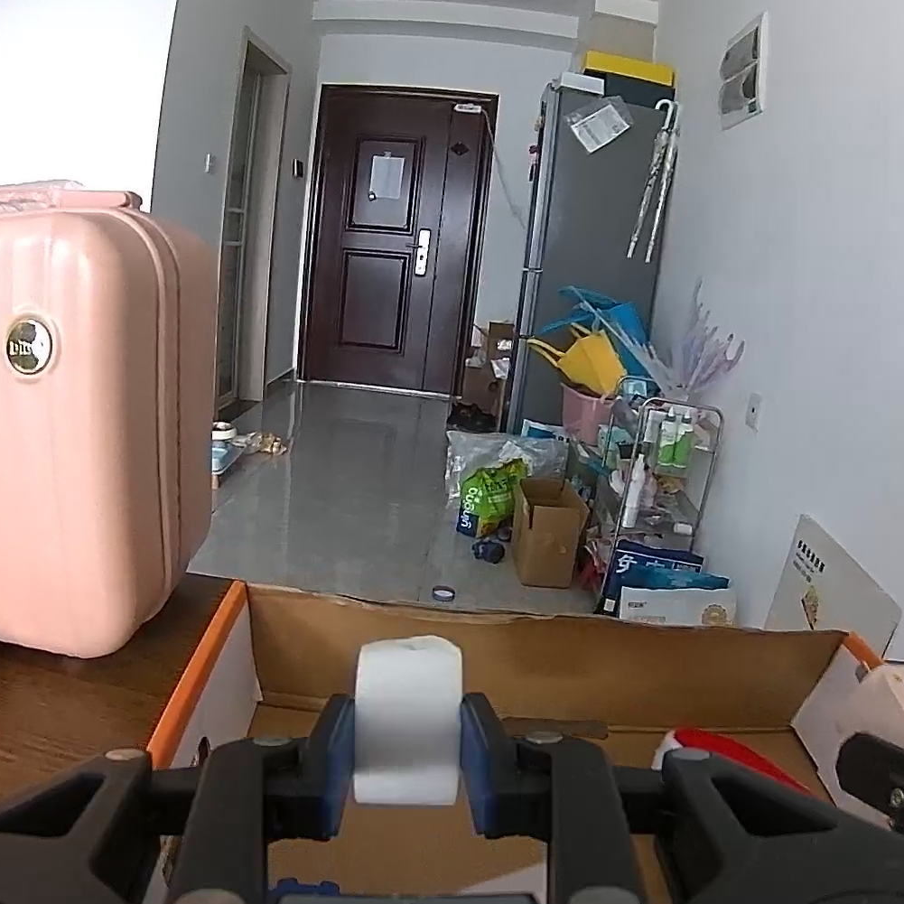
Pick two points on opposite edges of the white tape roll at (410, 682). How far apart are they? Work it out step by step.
Physical size: about 3.7 cm
Opposite edges: (406, 805), (409, 639)
Apparent size = sqrt((409 - 406)^2 + (805 - 639)^2) = 166 px
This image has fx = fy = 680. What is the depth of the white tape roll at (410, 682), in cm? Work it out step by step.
Distance from the camera = focal length * physical size / apparent size = 680 * 3.7 / 166 = 15.2 cm
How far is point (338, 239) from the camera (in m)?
4.18
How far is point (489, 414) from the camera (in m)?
3.77
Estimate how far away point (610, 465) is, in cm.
204.4
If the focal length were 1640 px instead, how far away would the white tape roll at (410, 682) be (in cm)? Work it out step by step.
Distance from the camera = focal length * physical size / apparent size = 1640 * 3.7 / 166 = 36.6 cm
